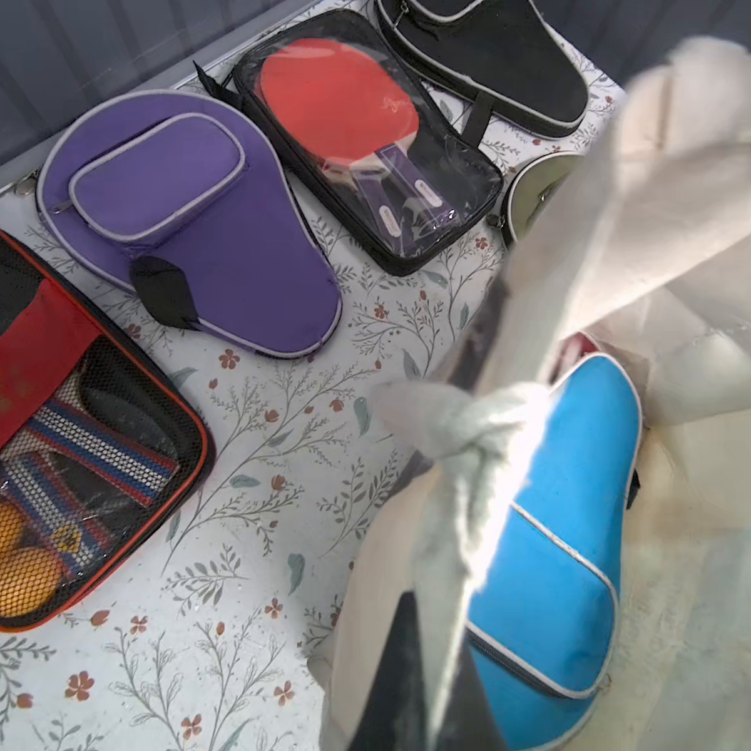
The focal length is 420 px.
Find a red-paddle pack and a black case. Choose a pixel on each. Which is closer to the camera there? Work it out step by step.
Red-paddle pack: pixel (17, 447), depth ≈ 28.9 cm
Black case: pixel (463, 176), depth ≈ 43.5 cm
Compare the depths: 28.9 < 43.5
Answer: red-paddle pack
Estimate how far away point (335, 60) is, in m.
0.439
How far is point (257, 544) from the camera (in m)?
0.333
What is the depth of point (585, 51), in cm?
61.5
